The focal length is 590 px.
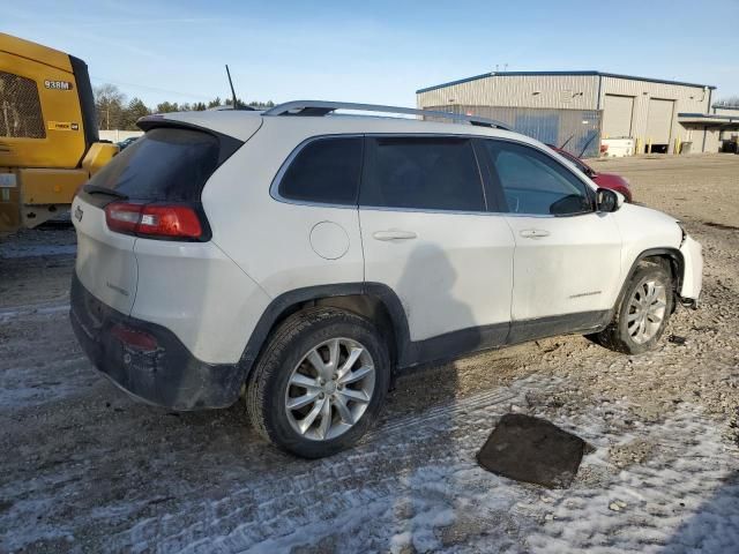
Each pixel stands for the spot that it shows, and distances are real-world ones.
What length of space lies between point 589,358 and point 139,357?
143 inches

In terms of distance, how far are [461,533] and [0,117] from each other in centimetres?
696

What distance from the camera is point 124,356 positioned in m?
2.90

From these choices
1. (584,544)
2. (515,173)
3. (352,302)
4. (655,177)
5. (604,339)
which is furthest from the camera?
(655,177)

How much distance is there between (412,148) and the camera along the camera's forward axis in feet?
11.7

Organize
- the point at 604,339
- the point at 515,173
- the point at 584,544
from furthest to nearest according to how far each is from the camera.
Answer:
the point at 604,339 > the point at 515,173 > the point at 584,544

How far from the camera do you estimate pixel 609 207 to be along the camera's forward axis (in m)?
4.43

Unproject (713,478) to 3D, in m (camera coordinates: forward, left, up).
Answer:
(3.20, -1.86, -1.09)

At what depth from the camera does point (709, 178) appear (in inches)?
974

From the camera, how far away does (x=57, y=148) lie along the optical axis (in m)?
7.26

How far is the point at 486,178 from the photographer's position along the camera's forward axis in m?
3.84

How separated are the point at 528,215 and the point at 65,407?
328 cm

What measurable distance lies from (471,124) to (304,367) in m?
2.07

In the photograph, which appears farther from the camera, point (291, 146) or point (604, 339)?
point (604, 339)

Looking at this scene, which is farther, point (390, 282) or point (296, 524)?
point (390, 282)

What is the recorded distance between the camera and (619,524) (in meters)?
2.83

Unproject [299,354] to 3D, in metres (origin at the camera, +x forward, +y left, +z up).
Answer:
(3.06, 0.36, -0.40)

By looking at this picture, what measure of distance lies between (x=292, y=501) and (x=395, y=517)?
1.70 feet

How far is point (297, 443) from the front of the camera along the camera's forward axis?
3188 mm

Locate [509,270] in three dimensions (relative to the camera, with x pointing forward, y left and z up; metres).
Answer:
(3.84, -0.91, 0.04)

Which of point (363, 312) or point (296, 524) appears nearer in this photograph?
point (296, 524)

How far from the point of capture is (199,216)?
279 centimetres

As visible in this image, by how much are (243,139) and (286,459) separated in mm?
1767
